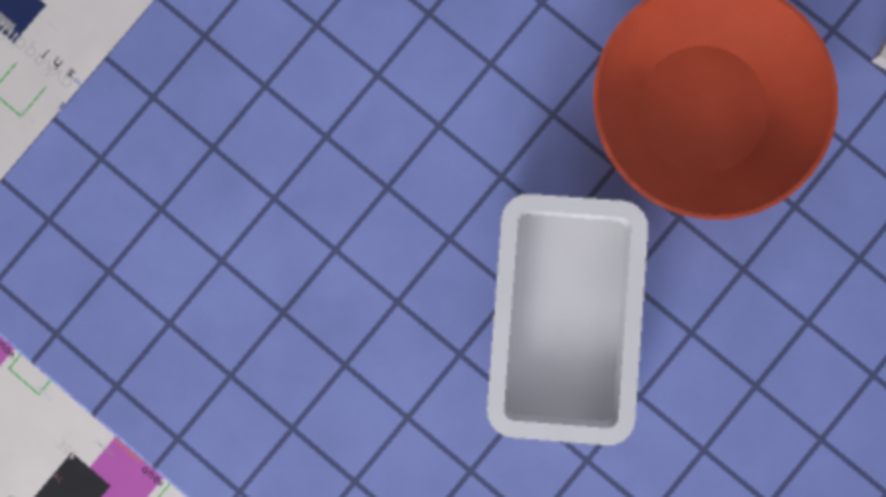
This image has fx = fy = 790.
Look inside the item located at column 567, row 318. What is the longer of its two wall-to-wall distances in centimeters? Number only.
8
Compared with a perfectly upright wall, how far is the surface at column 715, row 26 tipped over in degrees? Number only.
48
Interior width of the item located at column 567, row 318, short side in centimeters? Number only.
4
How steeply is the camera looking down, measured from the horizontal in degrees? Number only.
84
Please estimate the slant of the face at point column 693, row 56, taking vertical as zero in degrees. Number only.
88
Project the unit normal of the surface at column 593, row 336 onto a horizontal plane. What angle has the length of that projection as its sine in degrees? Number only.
0
